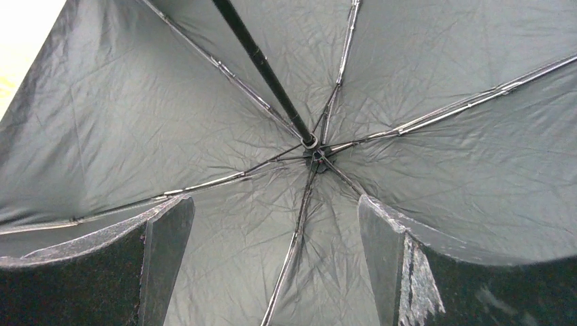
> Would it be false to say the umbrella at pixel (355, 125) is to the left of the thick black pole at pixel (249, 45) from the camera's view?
yes
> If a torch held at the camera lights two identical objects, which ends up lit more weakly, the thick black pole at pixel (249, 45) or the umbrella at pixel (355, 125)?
the umbrella
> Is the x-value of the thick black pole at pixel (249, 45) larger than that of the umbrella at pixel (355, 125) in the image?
no
